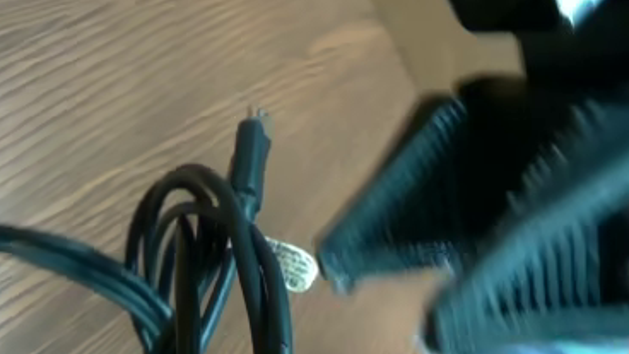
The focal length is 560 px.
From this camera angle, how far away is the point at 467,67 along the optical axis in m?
0.871

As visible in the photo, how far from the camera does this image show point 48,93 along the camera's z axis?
401 mm

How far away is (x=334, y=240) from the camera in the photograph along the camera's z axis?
0.175 meters

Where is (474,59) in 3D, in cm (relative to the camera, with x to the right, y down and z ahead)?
(24.1, -17.8, 86.4)

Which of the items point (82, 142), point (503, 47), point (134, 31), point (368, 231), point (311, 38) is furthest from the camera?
point (503, 47)

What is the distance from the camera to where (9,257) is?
342 millimetres

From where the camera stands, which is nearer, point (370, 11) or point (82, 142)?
point (82, 142)

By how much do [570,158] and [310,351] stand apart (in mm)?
429

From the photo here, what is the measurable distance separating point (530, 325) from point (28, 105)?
0.364m

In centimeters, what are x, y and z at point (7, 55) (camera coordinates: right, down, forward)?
(-21.7, -8.6, 38.5)

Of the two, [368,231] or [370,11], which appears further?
[370,11]

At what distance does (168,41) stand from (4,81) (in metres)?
0.169

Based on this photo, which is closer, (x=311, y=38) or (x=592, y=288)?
(x=592, y=288)

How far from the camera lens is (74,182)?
1.294ft

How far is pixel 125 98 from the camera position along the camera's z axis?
0.455 metres

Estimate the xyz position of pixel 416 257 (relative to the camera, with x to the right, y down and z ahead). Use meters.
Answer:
(0.035, 0.028, 0.193)

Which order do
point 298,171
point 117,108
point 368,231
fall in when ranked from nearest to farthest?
point 368,231
point 117,108
point 298,171

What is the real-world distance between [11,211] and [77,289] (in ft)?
0.225

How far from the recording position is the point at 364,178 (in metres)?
0.712

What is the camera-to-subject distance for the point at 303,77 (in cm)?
67.3

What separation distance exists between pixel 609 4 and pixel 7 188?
34.8cm

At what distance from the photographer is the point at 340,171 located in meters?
0.675

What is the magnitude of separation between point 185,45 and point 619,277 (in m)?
0.455
